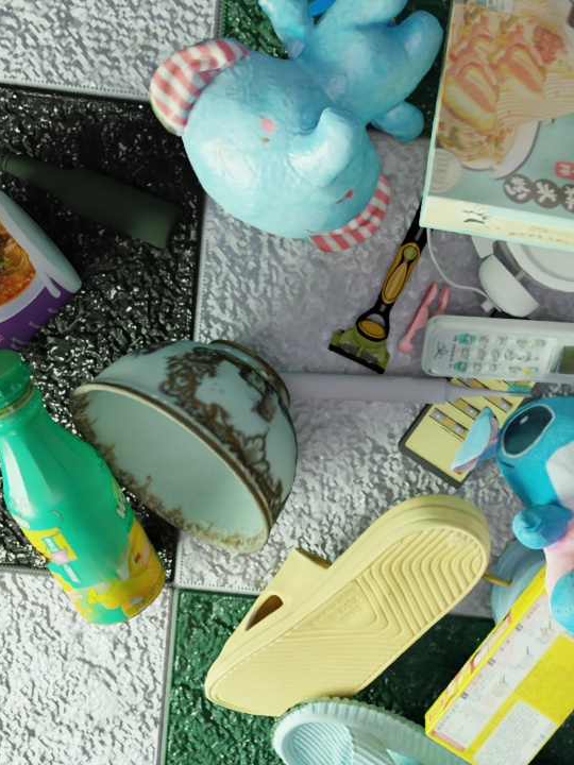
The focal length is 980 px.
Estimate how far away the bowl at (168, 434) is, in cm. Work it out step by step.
Endpoints: (76, 428), (295, 429)
Real size ≈ 14.8 cm
Size in the image = sqrt((295 - 76)^2 + (429 - 428)^2) = 219 px
Distance = focal length * real size / size in the image = 980 * 14.8 / 219 = 66.2 cm
